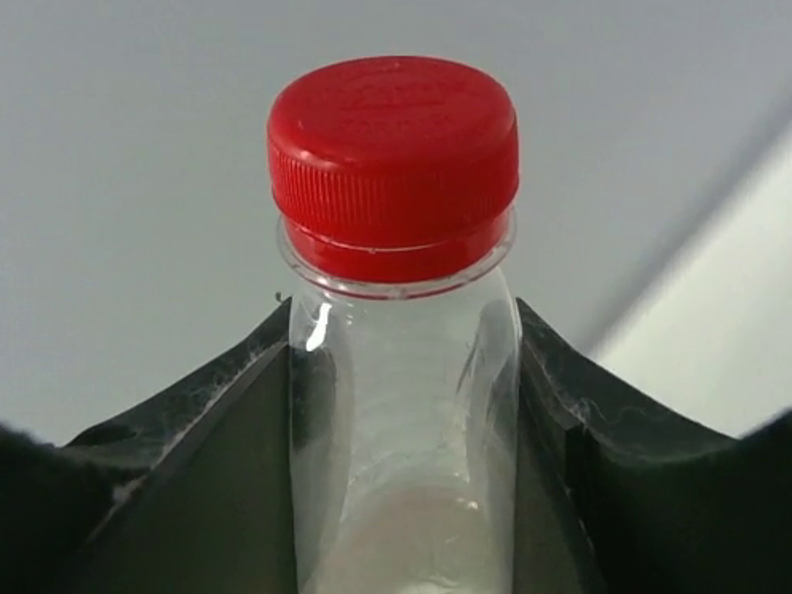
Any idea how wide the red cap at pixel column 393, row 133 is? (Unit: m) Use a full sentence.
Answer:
The red cap at pixel column 393, row 133 measures 0.032 m across.
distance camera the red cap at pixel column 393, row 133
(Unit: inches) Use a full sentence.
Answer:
Relative to the camera, the red cap at pixel column 393, row 133 sits at a depth of 3.5 in.
